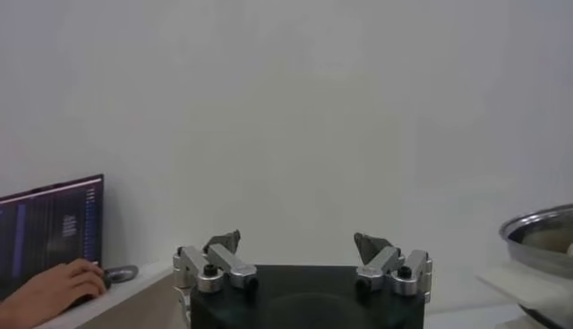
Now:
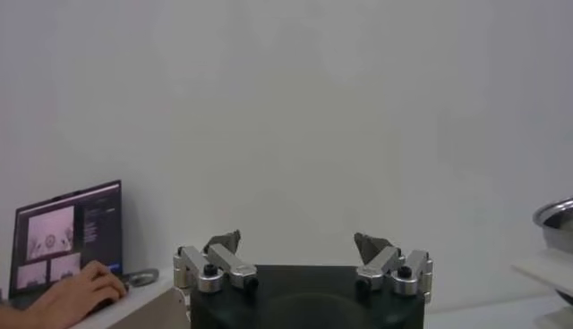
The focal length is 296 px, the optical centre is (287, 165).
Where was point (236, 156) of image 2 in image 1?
[222, 156]
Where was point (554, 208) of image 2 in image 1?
[519, 222]
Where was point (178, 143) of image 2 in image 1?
[164, 140]
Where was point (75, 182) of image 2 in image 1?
[56, 175]
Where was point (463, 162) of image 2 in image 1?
[442, 172]
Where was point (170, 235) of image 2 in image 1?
[154, 233]
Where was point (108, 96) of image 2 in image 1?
[94, 88]
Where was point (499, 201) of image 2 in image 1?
[474, 212]
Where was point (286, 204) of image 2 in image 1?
[269, 206]
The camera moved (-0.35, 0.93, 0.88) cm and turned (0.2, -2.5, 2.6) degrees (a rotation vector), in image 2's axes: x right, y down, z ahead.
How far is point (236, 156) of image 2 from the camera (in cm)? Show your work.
Match in image 1: (222, 156)
Lens distortion: small
With the camera's turn undone = (222, 156) rotated by (-0.2, 2.5, -2.6) degrees = (235, 160)
Disparity in y = 160 − 156 = 4 px, too small to triangulate
Depth by eye ≈ 70.7 cm
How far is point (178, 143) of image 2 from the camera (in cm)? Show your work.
Match in image 1: (164, 140)
Lens distortion: small
With the camera's turn undone = (164, 140) rotated by (-0.2, 2.5, -2.6) degrees = (178, 147)
Disparity in y = 147 − 143 = 4 px, too small to triangulate
Depth by eye ≈ 73.8 cm
